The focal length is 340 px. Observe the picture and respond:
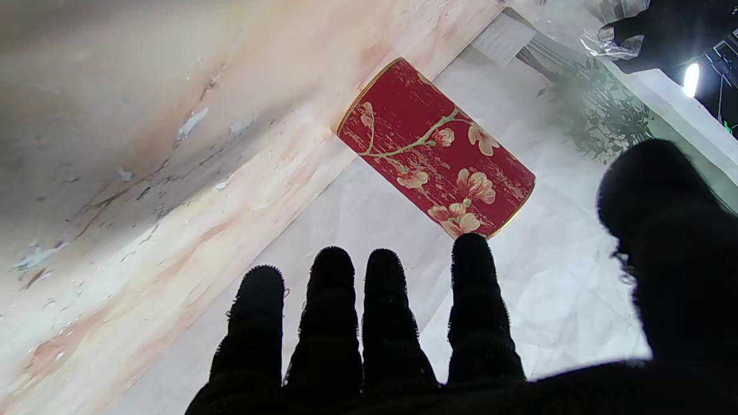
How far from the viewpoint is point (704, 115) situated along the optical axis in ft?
2.601

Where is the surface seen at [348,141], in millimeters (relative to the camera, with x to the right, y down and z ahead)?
(-20, -65, 328)

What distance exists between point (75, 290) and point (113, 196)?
0.060 m

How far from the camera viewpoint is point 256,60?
0.456 feet

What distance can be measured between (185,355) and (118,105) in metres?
0.392

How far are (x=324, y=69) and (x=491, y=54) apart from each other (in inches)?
28.51

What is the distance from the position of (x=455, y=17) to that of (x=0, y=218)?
45.5 cm

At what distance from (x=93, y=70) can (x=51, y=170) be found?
3.3 centimetres

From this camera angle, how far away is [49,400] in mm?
218

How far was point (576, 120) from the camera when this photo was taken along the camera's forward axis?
74.5cm

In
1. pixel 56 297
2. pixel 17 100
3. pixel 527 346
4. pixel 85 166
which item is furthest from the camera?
pixel 527 346

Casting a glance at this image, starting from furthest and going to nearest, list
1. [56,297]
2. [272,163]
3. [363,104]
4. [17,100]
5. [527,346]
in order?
[527,346], [363,104], [272,163], [56,297], [17,100]

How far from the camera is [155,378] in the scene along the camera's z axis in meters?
0.384

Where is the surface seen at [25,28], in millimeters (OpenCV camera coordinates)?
(-68, -35, 66)

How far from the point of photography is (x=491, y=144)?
30.7 cm

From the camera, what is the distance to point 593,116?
29.91 inches

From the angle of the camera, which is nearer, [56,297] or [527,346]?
[56,297]

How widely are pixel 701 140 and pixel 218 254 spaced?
1.056 meters

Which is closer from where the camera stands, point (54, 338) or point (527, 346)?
point (54, 338)

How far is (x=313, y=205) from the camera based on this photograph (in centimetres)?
53.3

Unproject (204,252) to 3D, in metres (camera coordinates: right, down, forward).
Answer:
(-0.128, 0.035, 0.265)

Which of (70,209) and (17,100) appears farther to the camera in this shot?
(70,209)

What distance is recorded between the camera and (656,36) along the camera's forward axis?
322mm
